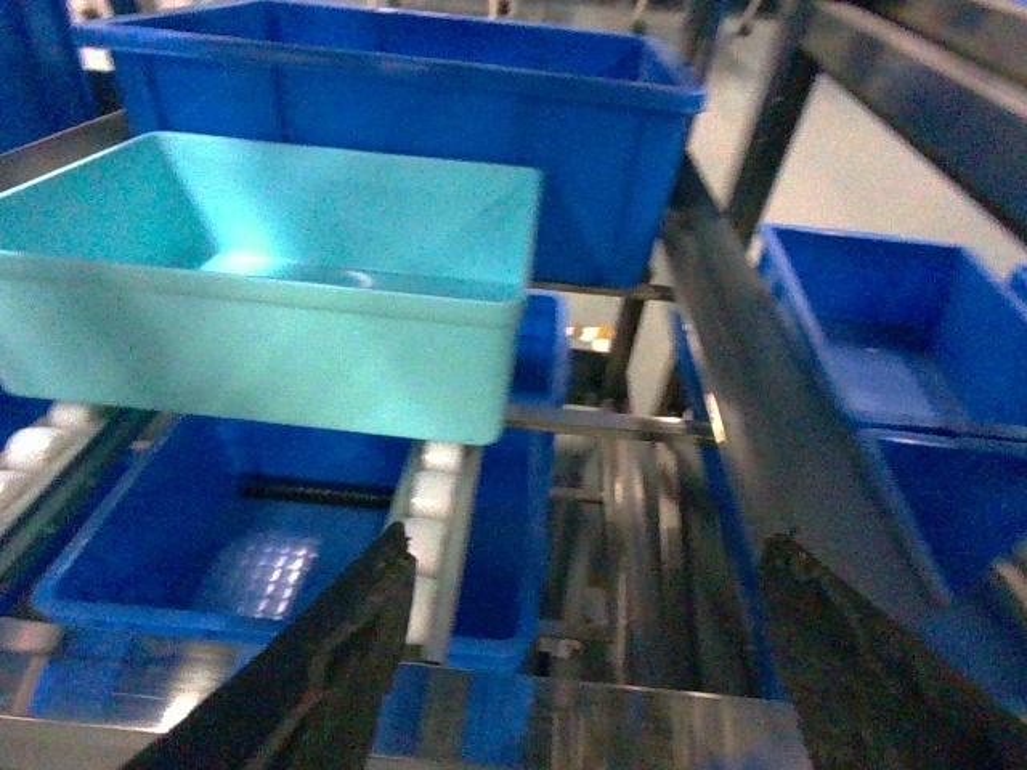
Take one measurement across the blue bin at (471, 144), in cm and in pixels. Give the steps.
Real size ≈ 45.5 cm
Edges: (127, 107), (675, 167)
Apparent size = √((675 − 127)² + (167 − 107)²) = 551 px
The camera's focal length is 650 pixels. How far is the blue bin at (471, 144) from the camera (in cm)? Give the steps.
Distance = focal length × real size / apparent size = 650 × 45.5 / 551 = 53.7 cm
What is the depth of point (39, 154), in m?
0.625
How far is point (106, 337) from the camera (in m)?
0.357
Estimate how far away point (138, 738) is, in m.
0.245
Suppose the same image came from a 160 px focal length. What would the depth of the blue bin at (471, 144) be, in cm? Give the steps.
Distance = focal length × real size / apparent size = 160 × 45.5 / 551 = 13.2 cm
